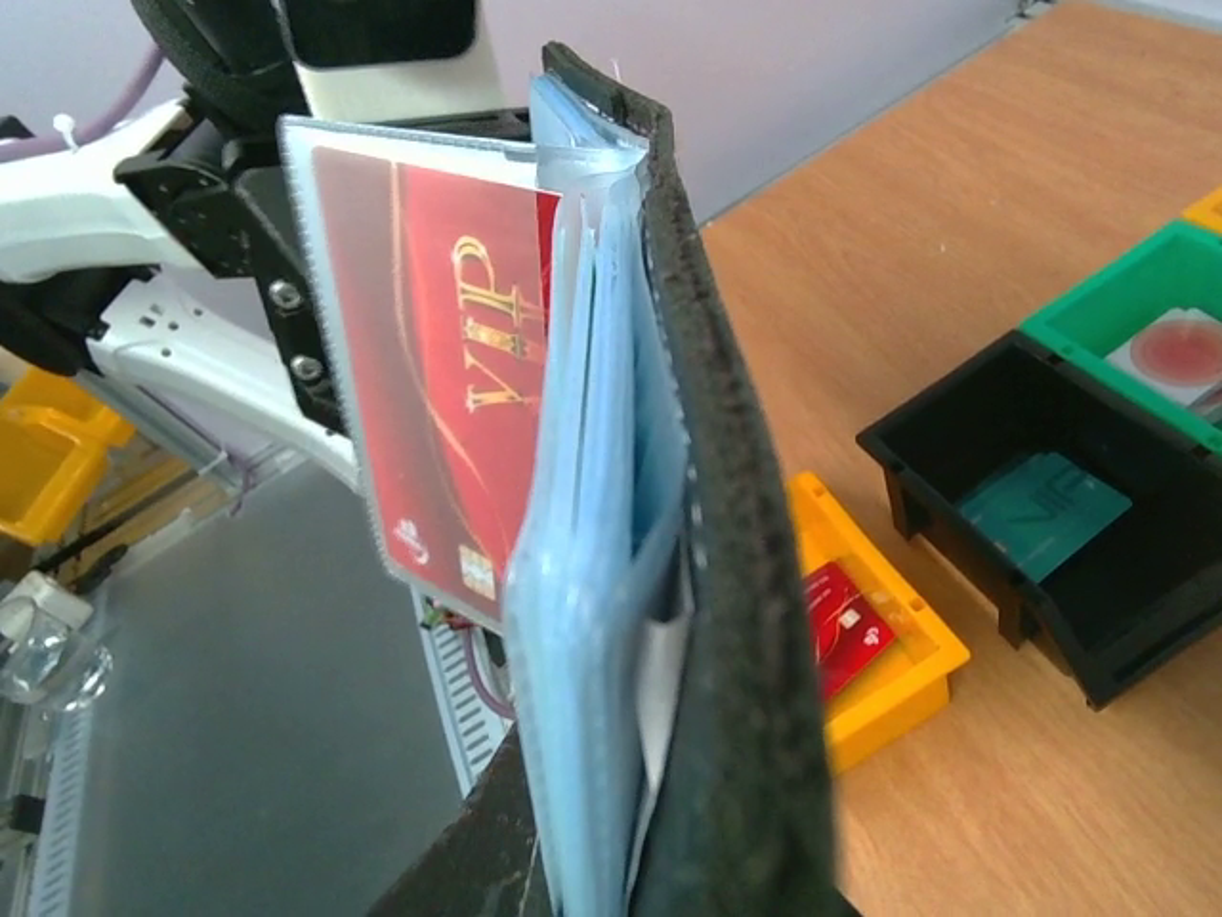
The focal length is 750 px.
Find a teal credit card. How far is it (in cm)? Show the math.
Position in the image: (1041, 511)
Opposite edges: (1013, 467), (1080, 548)
Size in the image = √((1080 − 1013)² + (548 − 467)²) = 105 px
True size ≈ 6.2 cm
Distance = focal length × true size / size in the image = 750 × 6.2 / 105 = 44.3 cm
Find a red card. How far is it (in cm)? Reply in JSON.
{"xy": [850, 631], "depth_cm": 44.7}
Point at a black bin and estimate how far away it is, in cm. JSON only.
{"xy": [1135, 593], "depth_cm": 40.8}
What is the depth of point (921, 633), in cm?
39.0
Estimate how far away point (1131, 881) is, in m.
0.344
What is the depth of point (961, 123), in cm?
70.0
